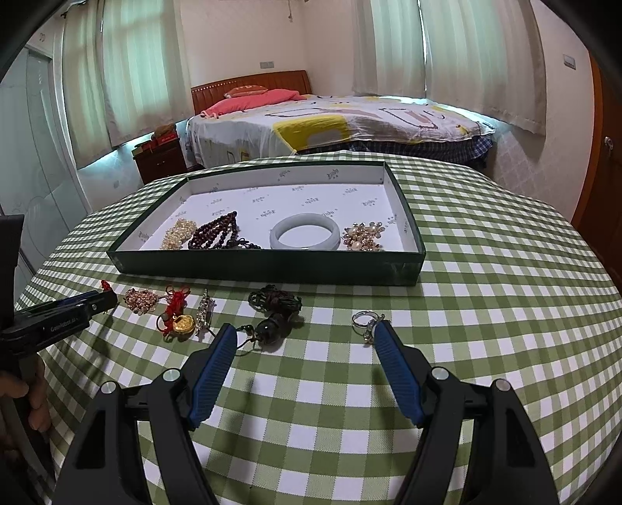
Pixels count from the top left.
Give me the range from the camera to the point at (235, 98). Use metres. No need to be exact. Tell me briefly.

It's about 1.74 metres away.

what depth is the point at (381, 71) at
Use metres. No need to be exact. Tell me briefly.

Around 1.35 metres.

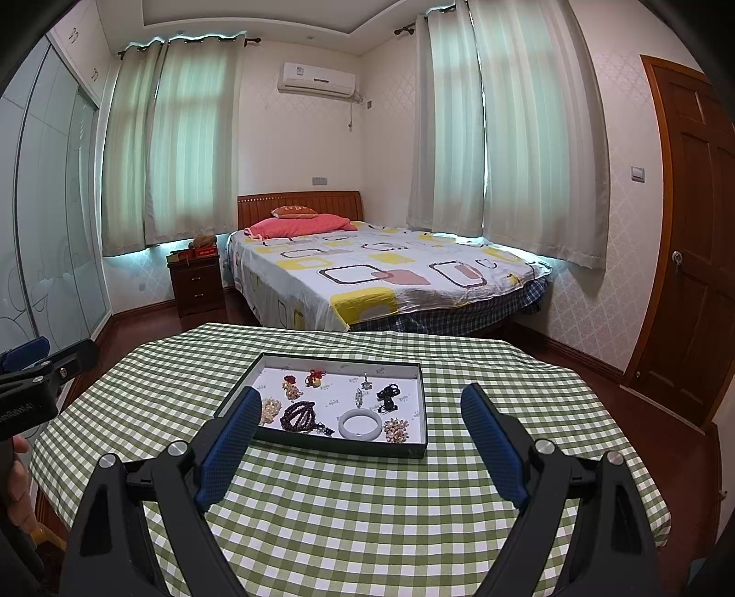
Give me the range from the camera to the point at (494, 448). Use metres. No need to be exact. Tell me briefly.

It's about 0.08 metres away.

what depth is the point at (308, 218) at
Use metres. No need to be exact. Tell me briefly.

Around 2.40 metres.

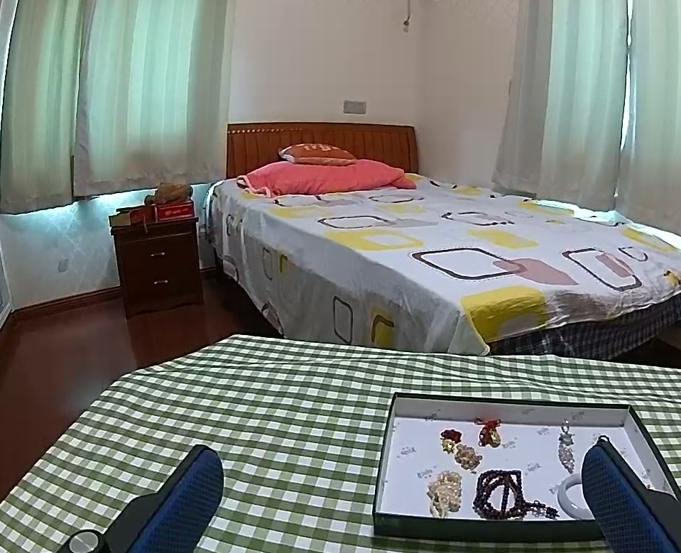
Give me the range from the camera to the point at (186, 286). Use metres. No need to be exact. Tell me briefly.

It's about 2.28 metres away.

what depth is the point at (148, 172) at
Use metres. No need to be exact. Tell me briefly.

Around 2.29 metres.

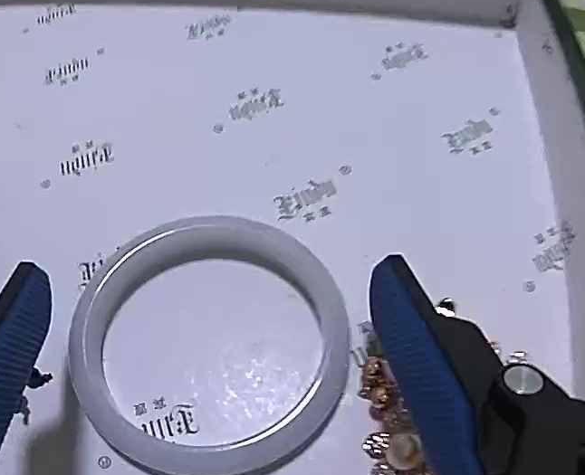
Give me the range from the camera to the point at (302, 274). Use metres. No need to be exact. Tell me briefly.

It's about 0.15 metres away.

what depth is the point at (138, 113) at
Use metres. No need to be exact. Tell me briefly.

Around 0.18 metres.

